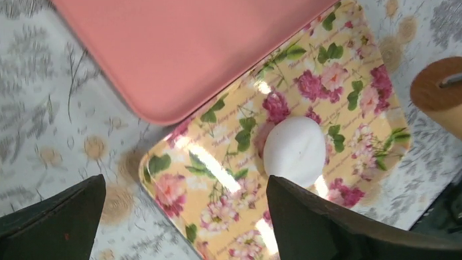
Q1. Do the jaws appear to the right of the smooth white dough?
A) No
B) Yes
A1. A

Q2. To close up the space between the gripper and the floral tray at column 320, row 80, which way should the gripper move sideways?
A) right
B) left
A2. A

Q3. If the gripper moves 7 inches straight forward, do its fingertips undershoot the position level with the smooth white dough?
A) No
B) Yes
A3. A

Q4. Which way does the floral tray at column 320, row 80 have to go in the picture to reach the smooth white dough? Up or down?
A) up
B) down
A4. B

